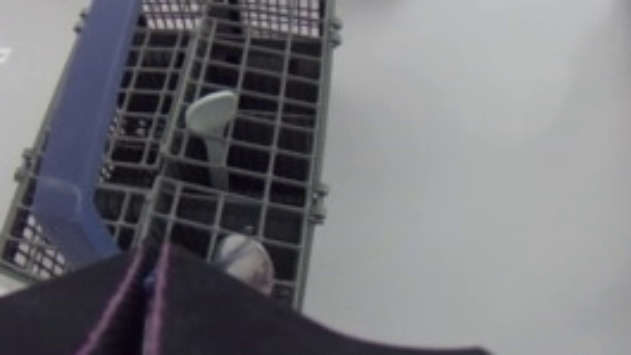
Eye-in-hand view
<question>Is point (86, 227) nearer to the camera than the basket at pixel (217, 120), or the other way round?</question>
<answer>point (86, 227)</answer>
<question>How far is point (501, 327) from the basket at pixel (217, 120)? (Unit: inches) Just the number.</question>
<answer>9.2</answer>
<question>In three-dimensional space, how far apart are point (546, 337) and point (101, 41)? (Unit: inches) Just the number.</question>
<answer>13.0</answer>
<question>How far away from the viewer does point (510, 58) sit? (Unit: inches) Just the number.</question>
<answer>17.1</answer>
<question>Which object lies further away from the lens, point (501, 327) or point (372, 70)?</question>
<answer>point (372, 70)</answer>
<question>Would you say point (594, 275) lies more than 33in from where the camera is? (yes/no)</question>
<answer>no</answer>
